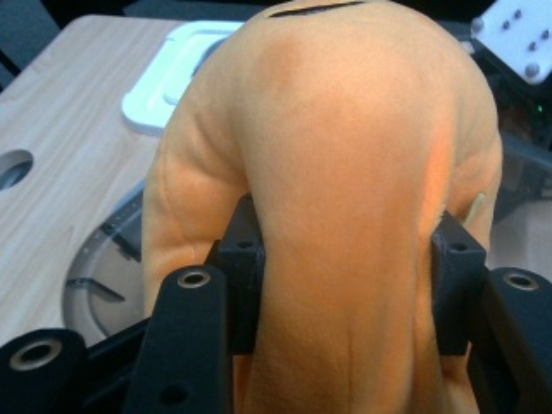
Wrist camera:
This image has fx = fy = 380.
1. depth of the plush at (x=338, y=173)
7.5 cm
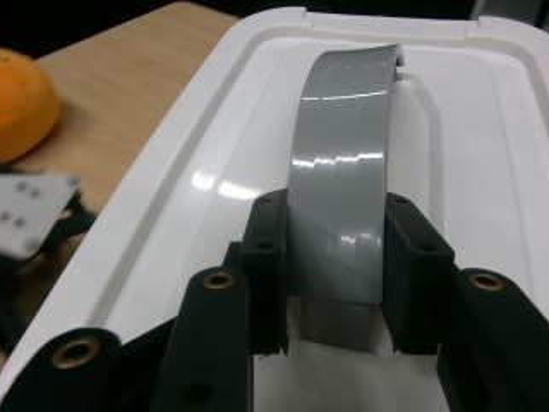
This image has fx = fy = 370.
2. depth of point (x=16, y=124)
37.8 cm
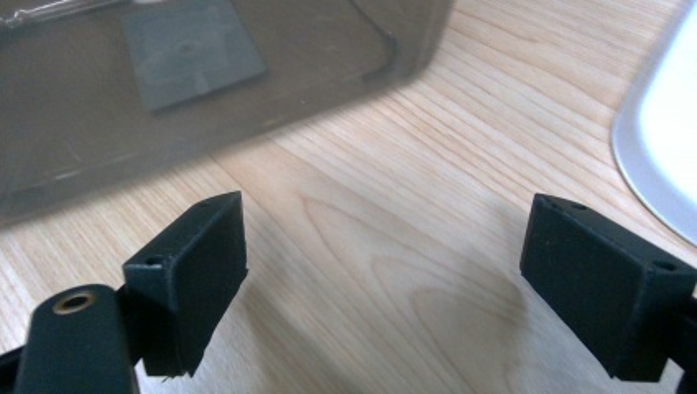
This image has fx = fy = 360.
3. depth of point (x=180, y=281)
6.0 cm
